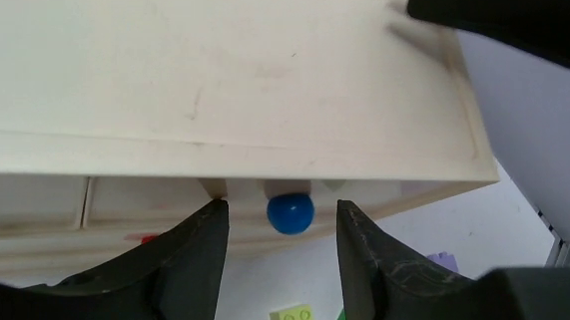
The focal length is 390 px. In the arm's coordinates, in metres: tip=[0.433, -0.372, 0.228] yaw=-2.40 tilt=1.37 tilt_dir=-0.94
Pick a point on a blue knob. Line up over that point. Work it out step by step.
Blue knob: pixel (289, 212)
Where the gripper would land: (280, 208)
Offset right in the picture ≈ 0.004 m
Offset up in the picture ≈ -0.001 m
Picture right, in the arm's axes = (cos(yaw), sin(yaw)) = (cos(-2.40), sin(-2.40)) = (-0.737, -0.675)
Picture up, in the arm's axes = (-sin(yaw), cos(yaw)) = (0.675, -0.737)
Move = offset right × picture right + offset up × picture up = 0.004 × (-0.737, -0.675) + (-0.001) × (0.675, -0.737) = (-0.004, -0.002) m
Goal = tip + move = (0.433, -0.372) + (-0.004, -0.002) = (0.429, -0.374) m
Length of the move = √((-0.004)² + (-0.002)²) = 0.004 m
Lined up already (within 0.02 m)? 0.004 < 0.02, so yes
